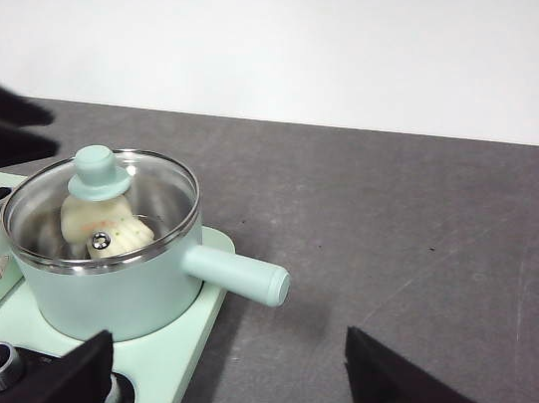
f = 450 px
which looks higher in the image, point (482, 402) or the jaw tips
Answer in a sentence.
In the image, the jaw tips appear higher than point (482, 402).

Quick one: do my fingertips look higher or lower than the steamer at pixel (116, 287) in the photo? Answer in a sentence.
In the photo, the fingertips appear lower than the steamer at pixel (116, 287).

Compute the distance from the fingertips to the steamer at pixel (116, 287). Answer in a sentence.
The distance from the fingertips to the steamer at pixel (116, 287) is 8.8 inches.

